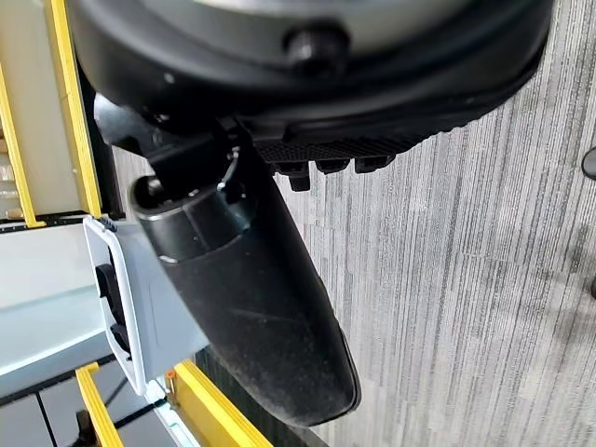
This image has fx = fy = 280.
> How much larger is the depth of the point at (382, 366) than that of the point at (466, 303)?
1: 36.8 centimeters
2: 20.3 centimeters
2
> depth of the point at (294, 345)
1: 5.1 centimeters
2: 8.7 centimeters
2
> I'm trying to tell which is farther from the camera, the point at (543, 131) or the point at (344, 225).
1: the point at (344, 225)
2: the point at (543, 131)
1
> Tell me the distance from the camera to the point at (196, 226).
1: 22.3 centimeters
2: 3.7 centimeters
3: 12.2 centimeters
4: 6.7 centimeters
4
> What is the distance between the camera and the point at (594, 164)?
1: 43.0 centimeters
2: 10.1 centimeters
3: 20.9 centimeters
1
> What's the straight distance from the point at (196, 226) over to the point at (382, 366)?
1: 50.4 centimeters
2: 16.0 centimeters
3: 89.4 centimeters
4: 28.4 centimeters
3
